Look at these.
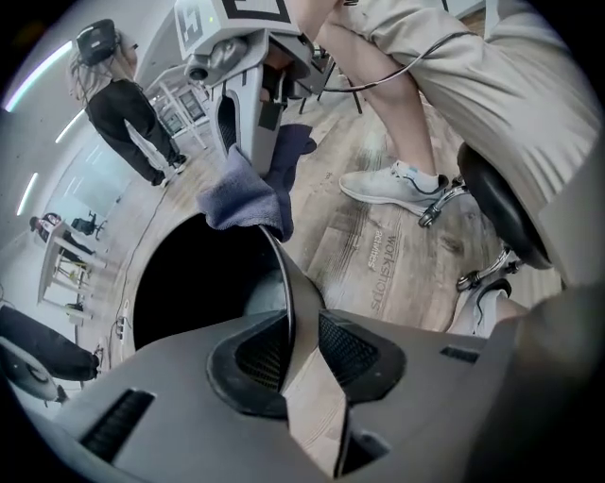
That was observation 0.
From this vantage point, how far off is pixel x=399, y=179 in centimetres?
30.7 centimetres
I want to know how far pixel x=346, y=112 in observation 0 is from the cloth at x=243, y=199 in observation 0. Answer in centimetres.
112.8 centimetres
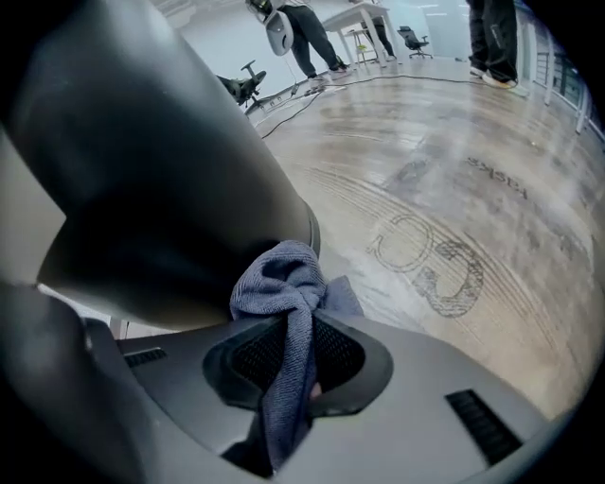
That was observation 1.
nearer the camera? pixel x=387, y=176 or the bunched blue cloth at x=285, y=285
the bunched blue cloth at x=285, y=285
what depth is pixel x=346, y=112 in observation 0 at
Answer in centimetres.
77.4 centimetres
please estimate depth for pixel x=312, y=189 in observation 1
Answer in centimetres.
21.2 centimetres
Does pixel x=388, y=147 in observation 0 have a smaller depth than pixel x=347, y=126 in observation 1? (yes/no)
no
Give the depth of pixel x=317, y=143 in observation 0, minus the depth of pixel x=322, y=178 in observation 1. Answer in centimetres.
40.3 centimetres
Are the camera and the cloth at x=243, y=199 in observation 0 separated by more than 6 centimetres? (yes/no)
yes
